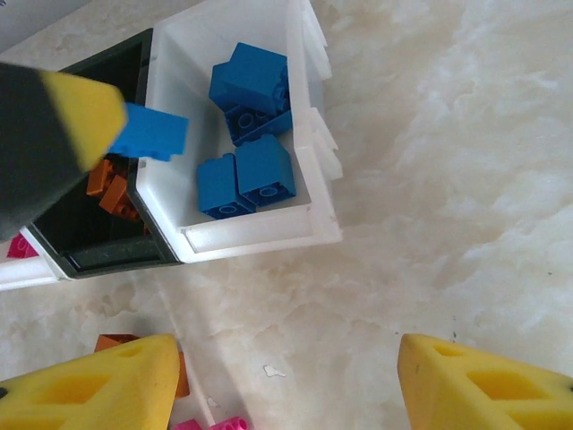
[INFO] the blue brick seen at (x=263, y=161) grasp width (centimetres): 4
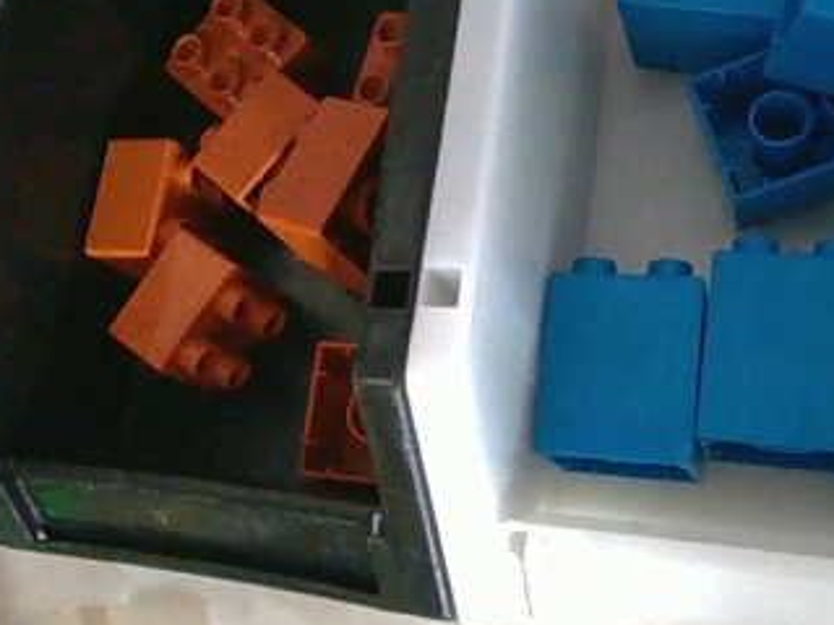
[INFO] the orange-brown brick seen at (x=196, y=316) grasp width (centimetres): 3
